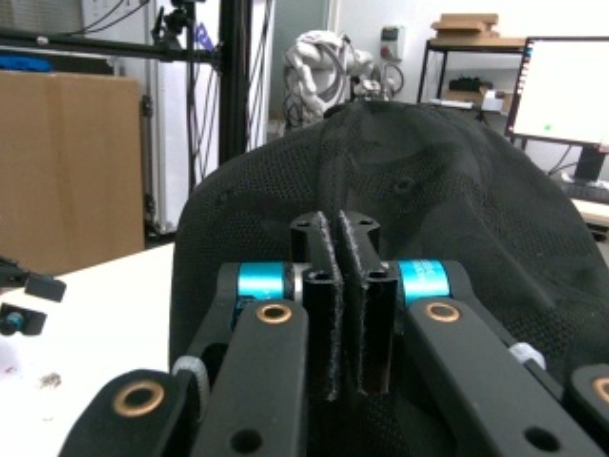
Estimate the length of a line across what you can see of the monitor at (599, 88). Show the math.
Actual size: about 49.9 cm
Opposite edges: (599, 37), (599, 174)
Apparent size = 174 - 37 = 137 px
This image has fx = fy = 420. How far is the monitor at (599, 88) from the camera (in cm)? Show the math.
Distance = focal length * actual size / apparent size = 420 * 49.9 / 137 = 153.0 cm
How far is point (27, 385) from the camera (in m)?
0.427
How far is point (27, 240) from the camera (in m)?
1.830
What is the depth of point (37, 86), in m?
1.700
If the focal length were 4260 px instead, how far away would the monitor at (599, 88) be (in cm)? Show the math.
Distance = focal length * actual size / apparent size = 4260 * 49.9 / 137 = 1551.6 cm
